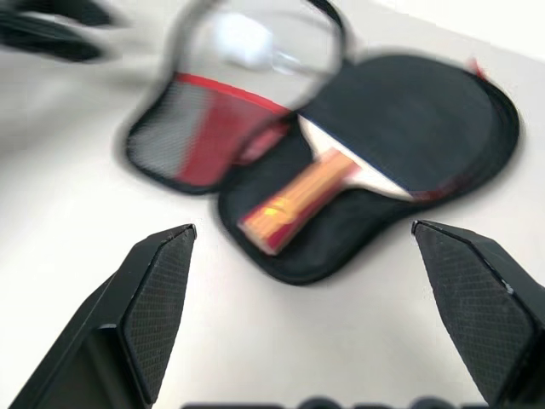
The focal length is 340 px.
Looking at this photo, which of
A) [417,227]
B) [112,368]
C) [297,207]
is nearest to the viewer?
[112,368]

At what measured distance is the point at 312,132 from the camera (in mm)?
282

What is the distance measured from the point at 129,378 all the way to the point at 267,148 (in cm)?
23.5

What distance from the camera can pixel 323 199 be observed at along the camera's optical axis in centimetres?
23.8

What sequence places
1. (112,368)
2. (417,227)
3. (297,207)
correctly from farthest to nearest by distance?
(297,207) > (417,227) > (112,368)

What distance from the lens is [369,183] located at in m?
0.252

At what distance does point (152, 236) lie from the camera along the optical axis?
0.087 m

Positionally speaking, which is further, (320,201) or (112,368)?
(320,201)

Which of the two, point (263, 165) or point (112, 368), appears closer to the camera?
point (112, 368)

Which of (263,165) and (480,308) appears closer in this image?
(480,308)

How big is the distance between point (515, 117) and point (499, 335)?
0.295 m

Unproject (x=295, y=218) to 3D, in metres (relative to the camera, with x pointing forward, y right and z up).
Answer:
(0.226, 0.019, -0.010)

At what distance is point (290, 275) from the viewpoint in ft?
0.720

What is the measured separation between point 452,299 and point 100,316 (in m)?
0.081

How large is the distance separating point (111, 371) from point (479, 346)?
7.6 centimetres

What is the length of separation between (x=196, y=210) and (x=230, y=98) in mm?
123

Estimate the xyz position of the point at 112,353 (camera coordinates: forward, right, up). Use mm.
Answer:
(60, -28, -27)

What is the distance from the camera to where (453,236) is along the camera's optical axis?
8.5cm

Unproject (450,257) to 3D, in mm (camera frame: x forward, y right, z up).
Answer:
(85, 46, -14)

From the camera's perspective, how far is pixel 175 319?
8.7cm

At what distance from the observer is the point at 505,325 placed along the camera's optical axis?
0.065 meters

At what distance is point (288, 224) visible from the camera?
0.222 meters

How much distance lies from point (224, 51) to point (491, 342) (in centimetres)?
36.1
